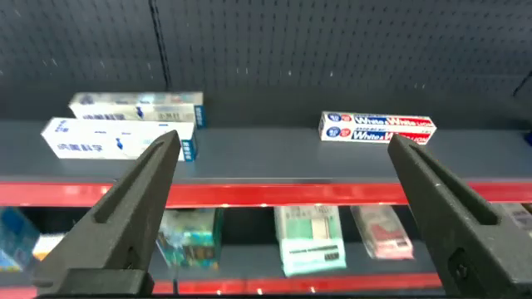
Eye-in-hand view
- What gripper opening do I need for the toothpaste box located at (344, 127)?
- The toothpaste box located at (344, 127) has a width of 4.8 cm.
